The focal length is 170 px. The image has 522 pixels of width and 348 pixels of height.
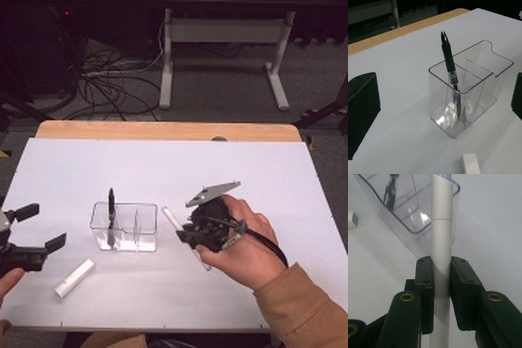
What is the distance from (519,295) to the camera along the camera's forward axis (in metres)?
0.215

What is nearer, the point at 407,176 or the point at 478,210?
the point at 407,176

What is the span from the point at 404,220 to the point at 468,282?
21.3 centimetres

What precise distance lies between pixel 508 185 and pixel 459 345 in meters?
0.251

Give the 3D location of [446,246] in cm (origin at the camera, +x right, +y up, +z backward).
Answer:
(0.5, 0.7, -8.2)

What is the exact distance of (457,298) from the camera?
0.260ft

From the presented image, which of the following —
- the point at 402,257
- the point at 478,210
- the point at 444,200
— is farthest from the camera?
the point at 478,210

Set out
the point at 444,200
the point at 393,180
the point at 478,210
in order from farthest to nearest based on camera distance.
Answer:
the point at 478,210 → the point at 393,180 → the point at 444,200

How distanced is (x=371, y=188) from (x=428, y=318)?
144 mm

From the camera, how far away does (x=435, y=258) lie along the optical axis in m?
0.086

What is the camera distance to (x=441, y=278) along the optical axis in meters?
0.092

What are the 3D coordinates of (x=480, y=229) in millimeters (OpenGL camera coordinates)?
(67, 47, -252)

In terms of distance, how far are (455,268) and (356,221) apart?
231mm

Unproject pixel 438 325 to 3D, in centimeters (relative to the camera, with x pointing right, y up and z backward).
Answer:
(0.1, -3.4, -8.9)

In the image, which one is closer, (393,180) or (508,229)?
(393,180)

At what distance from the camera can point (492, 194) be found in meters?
0.274

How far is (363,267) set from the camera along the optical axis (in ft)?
0.777

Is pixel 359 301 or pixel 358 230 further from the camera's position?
pixel 358 230

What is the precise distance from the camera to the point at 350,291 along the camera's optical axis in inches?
8.84

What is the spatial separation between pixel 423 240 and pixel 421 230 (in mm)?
17

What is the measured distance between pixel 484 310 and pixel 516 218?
9.04 inches

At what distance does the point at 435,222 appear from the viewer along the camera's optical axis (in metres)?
0.080

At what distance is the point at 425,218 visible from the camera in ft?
0.862
